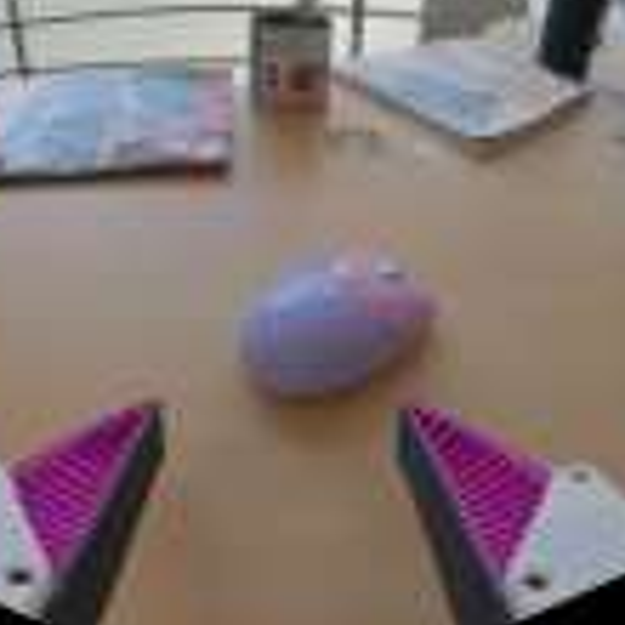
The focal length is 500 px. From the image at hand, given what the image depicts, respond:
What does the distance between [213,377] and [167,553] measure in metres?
0.089

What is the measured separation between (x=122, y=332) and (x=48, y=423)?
6.4 centimetres

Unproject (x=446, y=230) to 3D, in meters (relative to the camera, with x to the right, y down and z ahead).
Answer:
(0.089, -0.052, 0.319)

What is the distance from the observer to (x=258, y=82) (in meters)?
0.386

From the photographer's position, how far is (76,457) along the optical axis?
116mm

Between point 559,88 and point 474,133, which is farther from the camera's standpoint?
point 559,88

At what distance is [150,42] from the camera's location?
1579 mm

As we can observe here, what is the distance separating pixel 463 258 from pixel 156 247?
0.190m

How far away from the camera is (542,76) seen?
0.520m

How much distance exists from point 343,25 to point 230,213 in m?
1.557

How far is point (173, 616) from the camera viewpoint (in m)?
0.159

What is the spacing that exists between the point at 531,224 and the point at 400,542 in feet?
0.796

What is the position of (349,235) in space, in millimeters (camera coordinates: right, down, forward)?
(23, -48, 310)

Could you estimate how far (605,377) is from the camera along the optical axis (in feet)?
0.798

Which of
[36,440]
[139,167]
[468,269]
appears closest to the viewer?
[36,440]

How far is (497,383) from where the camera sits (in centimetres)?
24.1

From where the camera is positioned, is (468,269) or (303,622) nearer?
(303,622)

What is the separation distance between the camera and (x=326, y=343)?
21.5 centimetres

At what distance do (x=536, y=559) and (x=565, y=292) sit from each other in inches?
9.62

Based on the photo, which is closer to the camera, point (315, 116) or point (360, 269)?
point (360, 269)

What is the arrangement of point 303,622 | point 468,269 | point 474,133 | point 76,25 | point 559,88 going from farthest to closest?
point 76,25 → point 559,88 → point 474,133 → point 468,269 → point 303,622

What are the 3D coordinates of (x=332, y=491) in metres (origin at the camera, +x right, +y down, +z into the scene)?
(0.009, 0.076, 0.201)

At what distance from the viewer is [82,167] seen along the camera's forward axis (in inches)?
13.11
